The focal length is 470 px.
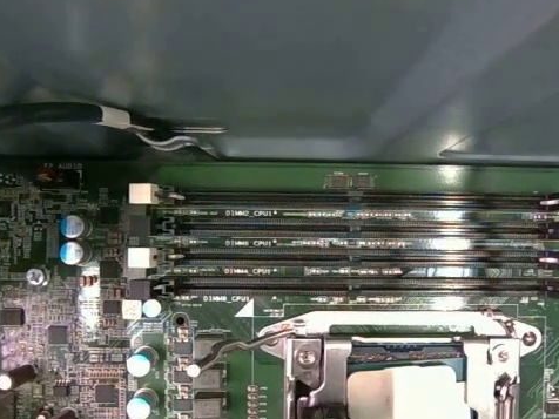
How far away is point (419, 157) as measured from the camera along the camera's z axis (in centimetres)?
16.4

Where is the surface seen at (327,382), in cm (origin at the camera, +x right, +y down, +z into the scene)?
(1.6, 6.0, 15.6)

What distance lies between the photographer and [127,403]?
0.534ft

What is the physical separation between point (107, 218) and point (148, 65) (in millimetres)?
87

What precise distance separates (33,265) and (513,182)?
17.5cm

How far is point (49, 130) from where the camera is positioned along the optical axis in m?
0.130

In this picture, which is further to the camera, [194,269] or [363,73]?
[194,269]

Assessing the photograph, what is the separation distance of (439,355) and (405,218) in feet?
0.163

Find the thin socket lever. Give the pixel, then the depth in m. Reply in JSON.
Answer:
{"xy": [224, 346], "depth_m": 0.162}

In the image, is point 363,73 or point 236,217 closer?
point 363,73

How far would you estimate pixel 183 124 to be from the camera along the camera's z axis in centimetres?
14.0

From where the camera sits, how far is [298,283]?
16.5 centimetres

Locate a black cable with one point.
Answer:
[39,115]

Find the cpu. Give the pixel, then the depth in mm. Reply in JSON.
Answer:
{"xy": [408, 407], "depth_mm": 158}

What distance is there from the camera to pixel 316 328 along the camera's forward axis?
163 millimetres

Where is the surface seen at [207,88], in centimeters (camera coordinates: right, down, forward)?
(-1.6, -2.7, 10.7)

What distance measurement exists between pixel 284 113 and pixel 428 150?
0.187 feet

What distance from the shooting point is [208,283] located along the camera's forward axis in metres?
0.165

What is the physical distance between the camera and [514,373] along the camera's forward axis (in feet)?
0.523

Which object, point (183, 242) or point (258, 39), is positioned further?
point (183, 242)
